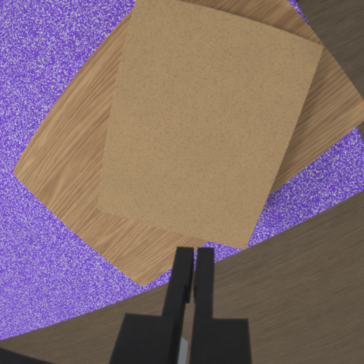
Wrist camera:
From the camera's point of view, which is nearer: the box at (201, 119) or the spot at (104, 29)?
The box at (201, 119)
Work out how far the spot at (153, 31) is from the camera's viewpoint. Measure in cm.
23.4 centimetres
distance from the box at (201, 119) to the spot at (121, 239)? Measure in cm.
23.6 centimetres
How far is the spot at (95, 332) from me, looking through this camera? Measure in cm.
202.0 centimetres
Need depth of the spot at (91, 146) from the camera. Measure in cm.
36.6 centimetres
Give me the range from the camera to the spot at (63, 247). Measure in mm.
450 millimetres
